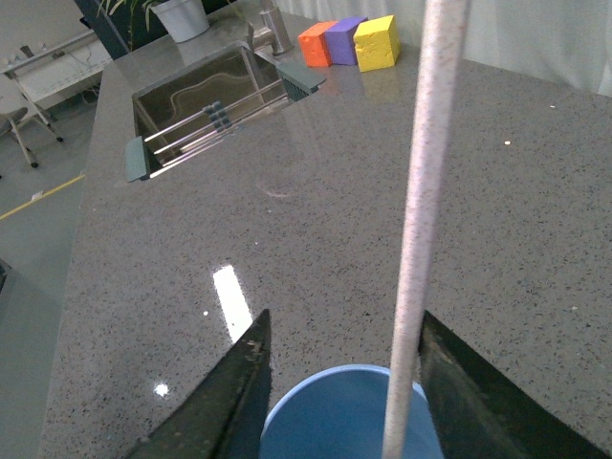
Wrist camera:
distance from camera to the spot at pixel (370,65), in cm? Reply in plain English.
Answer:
The spot at pixel (370,65) has a depth from the camera of 62.8 cm.
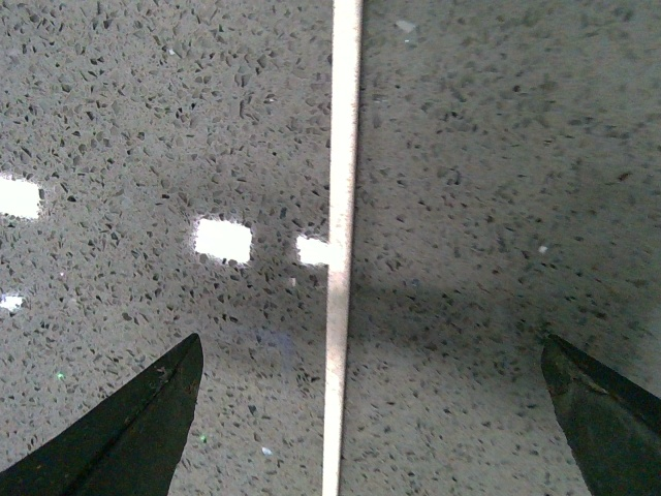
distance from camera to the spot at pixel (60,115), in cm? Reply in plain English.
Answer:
The spot at pixel (60,115) has a depth from the camera of 12.2 cm.
